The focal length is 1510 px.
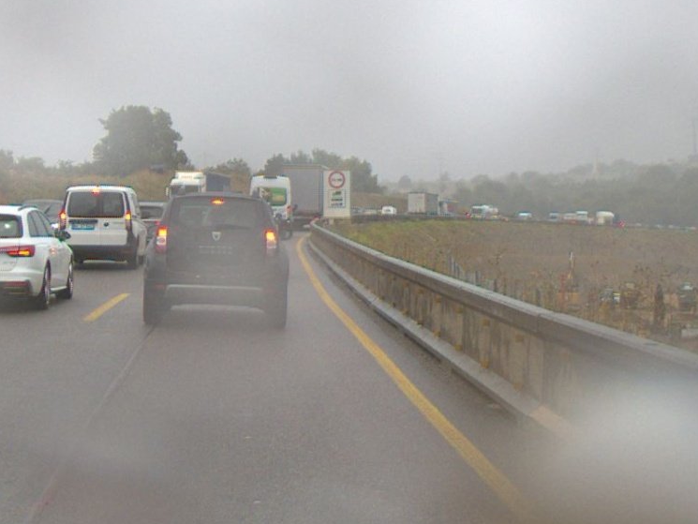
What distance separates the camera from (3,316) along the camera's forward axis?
19.8 metres

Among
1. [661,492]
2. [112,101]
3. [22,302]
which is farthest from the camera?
[22,302]

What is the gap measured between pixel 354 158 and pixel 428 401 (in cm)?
5270

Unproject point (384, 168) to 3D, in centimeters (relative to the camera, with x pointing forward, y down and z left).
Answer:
(6441, -381, -149)

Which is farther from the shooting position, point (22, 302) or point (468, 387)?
point (22, 302)

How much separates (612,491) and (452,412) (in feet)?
14.3

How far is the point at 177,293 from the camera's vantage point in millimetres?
17982

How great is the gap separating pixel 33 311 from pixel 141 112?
3.65 meters

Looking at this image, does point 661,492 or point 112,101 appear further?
point 112,101

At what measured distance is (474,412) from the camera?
11.6m

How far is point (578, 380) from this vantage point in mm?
9887

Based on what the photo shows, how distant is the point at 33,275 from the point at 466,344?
7699 mm

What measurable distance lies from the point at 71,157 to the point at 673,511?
11.6 meters

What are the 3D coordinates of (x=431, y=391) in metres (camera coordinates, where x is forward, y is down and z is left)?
(12.93, 1.04, -0.69)

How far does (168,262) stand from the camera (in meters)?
18.0

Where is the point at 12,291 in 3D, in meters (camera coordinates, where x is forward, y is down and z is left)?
(19.85, 0.37, 4.46)

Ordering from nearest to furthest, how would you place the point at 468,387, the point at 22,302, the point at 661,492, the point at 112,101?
the point at 661,492, the point at 468,387, the point at 112,101, the point at 22,302

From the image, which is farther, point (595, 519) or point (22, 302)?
point (22, 302)

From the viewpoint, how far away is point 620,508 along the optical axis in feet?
26.1

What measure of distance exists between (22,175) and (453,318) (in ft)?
23.9

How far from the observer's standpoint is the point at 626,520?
308 inches

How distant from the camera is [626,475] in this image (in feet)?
27.1

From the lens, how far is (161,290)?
17987 mm
